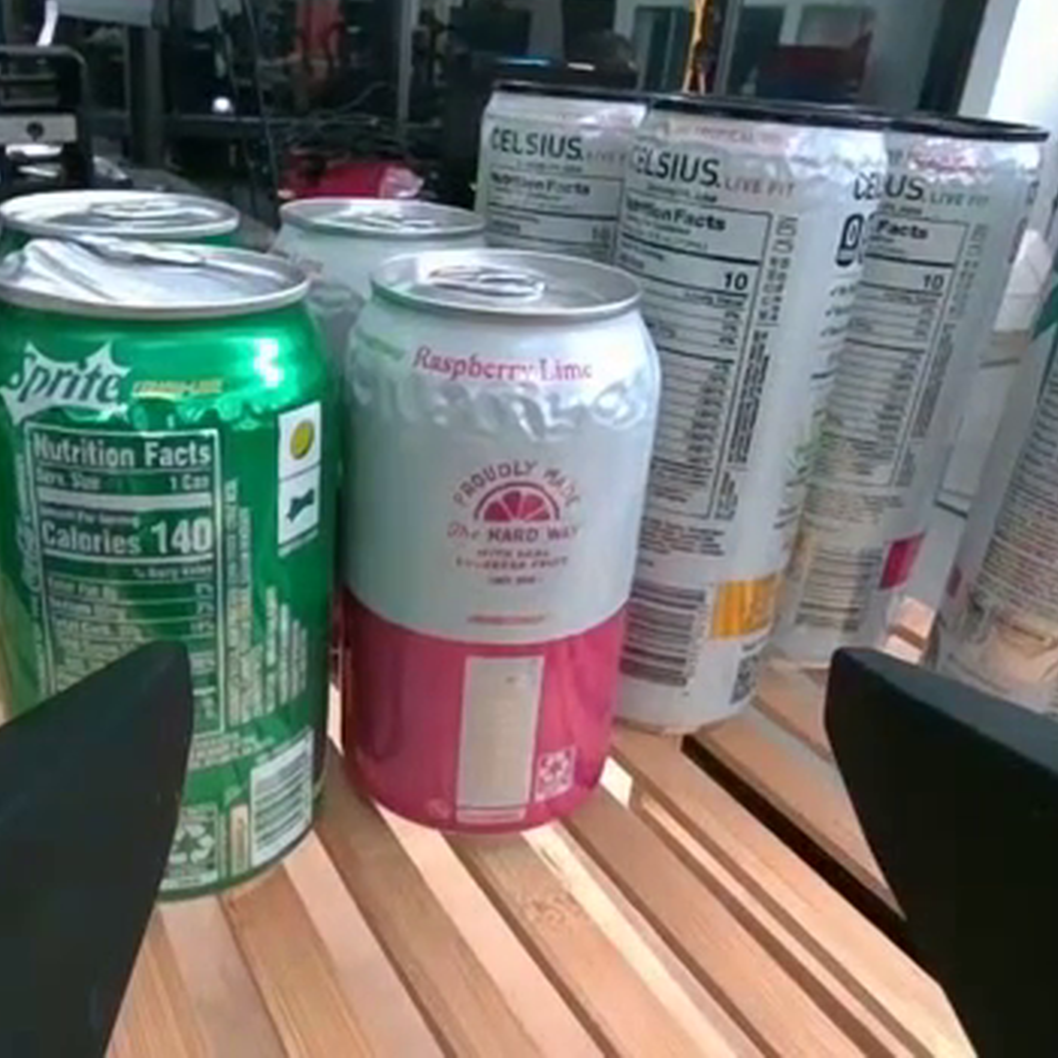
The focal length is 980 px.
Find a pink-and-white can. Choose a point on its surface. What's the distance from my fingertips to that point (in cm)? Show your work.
Where the fingertips would meet: pixel (537, 680), depth ≈ 10.9 cm
Pink-and-white can: pixel (500, 346), depth ≈ 17.3 cm
Ahead = object depth - fingertip depth = 17.3 - 10.9 = 6.4 cm
Right of the fingertips ≈ 0.0 cm
Down from the fingertips ≈ -4.8 cm
Straight-line distance = √(ahead² + right² + down²) = √(6.4² + 0.0² + (-4.8)²) = 8.0 cm
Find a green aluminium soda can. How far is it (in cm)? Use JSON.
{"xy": [152, 388], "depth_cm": 15.1}
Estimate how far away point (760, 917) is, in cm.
21.0
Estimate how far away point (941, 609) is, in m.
0.268
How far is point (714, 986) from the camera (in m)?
0.193
